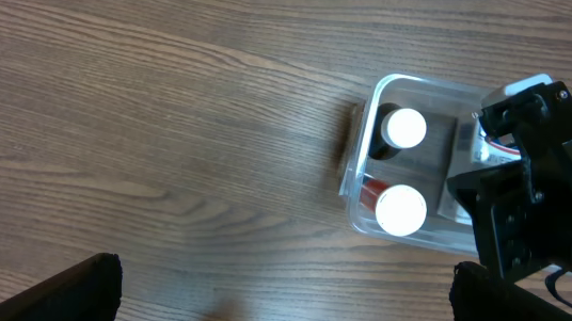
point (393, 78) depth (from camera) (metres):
0.260
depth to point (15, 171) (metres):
0.355
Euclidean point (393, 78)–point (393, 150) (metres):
0.058
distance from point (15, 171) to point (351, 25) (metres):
0.383
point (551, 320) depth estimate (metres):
0.063
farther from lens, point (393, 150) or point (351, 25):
point (351, 25)
